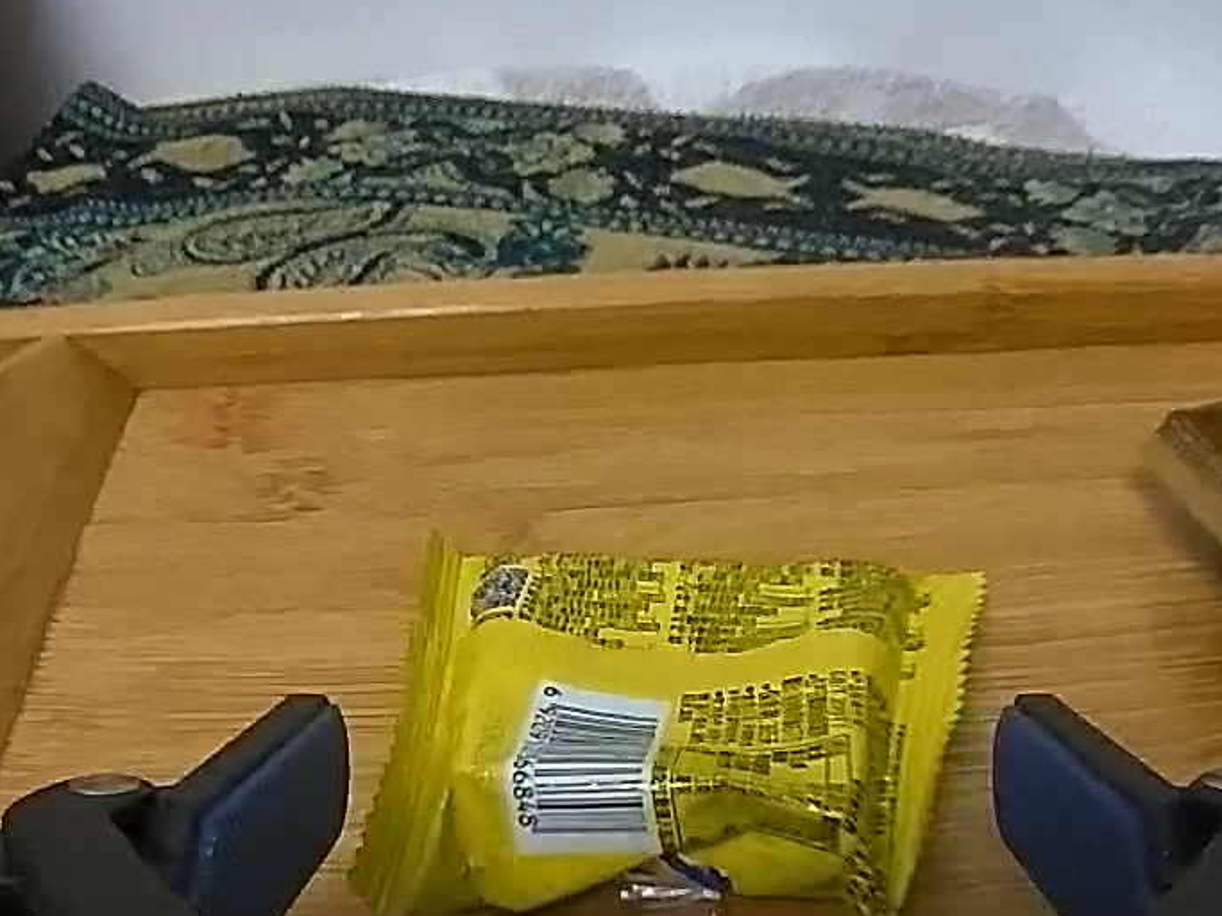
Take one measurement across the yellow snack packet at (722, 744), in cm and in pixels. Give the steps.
Real span: about 7.4 cm
Edges: (396, 727), (945, 756)
Apparent span = sqrt((945 - 396)^2 + (756 - 727)^2) = 550 px
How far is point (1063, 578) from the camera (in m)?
0.22
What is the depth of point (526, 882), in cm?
15.9
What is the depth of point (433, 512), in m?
0.24
